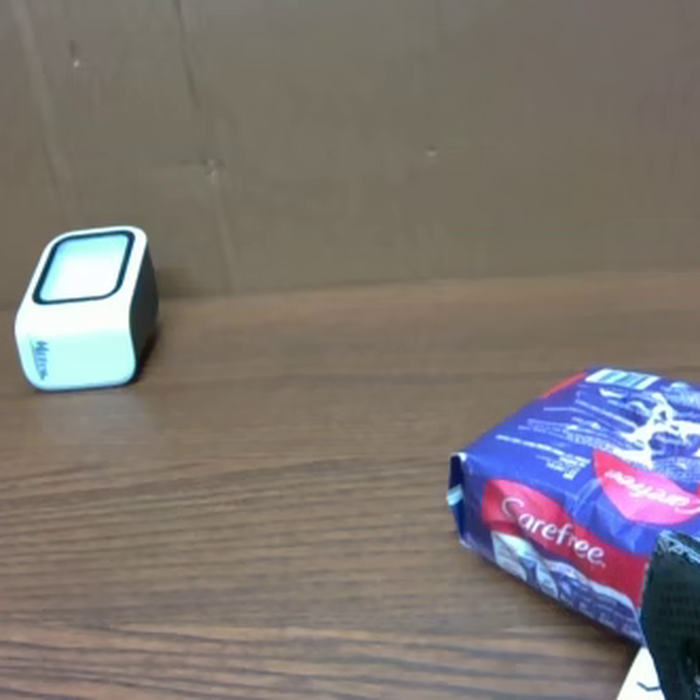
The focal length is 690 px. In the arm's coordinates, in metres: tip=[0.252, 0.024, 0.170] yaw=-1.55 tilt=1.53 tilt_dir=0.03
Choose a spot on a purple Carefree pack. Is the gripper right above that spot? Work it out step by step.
Purple Carefree pack: pixel (639, 455)
Going straight down, the gripper lands: below the image
Offset right in the image ≈ 0.121 m
Offset up in the image ≈ 0.157 m
Image right, in the arm's axes = (cos(yaw), sin(yaw)) = (cos(-1.55), sin(-1.55)) = (0.021, -1.000)
Image up, in the arm's axes = (-sin(yaw), cos(yaw)) = (1.000, 0.021)
Move = offset right × image right + offset up × image up = 0.121 × (0.021, -1.000) + 0.157 × (1.000, 0.021) = (0.160, -0.118) m
Target = tip + move = (0.252, 0.024) + (0.160, -0.118) = (0.412, -0.094) m
Length of the move = √(0.160² + (-0.118)²) = 0.199 m
Lined up (within 0.02 m)? 0.199 ≥ 0.02, so no
